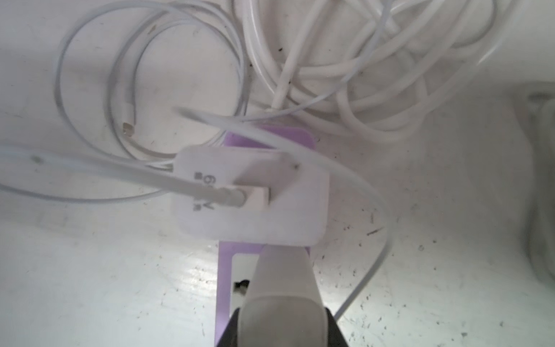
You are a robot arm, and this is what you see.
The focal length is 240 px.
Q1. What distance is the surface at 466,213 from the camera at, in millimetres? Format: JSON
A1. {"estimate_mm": 149}

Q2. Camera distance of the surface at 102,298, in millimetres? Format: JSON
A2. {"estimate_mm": 153}

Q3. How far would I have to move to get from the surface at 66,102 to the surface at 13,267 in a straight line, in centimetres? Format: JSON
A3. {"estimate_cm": 10.3}

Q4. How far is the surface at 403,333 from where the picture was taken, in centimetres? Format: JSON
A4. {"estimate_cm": 15.0}

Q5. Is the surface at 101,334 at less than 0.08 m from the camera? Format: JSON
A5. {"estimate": false}

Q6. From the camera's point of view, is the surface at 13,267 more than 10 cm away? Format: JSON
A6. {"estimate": true}

